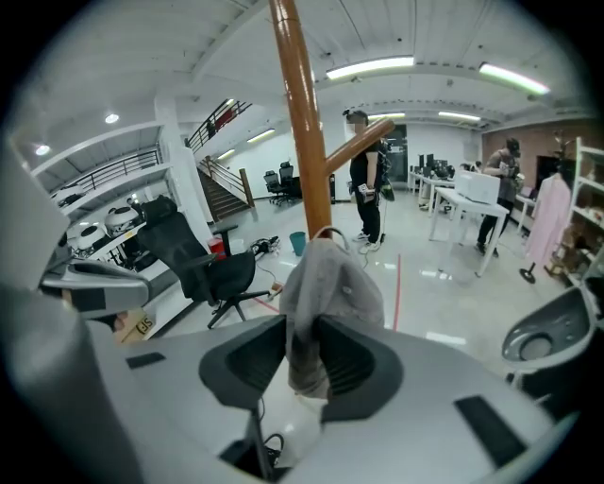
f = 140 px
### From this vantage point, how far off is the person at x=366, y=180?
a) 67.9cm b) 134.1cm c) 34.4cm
b

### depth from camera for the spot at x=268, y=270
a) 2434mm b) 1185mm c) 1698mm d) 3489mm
c

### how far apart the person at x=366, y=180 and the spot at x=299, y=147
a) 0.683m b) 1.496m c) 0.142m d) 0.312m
b

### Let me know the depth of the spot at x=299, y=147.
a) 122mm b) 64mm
a

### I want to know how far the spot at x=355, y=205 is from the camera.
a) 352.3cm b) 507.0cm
a

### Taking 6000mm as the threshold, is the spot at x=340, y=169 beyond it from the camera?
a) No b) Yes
a

